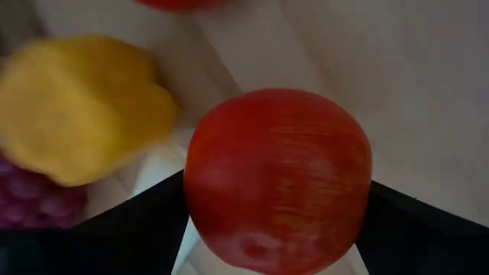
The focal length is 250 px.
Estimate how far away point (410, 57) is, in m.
0.141
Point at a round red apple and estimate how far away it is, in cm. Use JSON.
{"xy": [279, 179], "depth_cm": 6.7}
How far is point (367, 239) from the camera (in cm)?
8.4
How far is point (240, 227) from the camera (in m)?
0.071
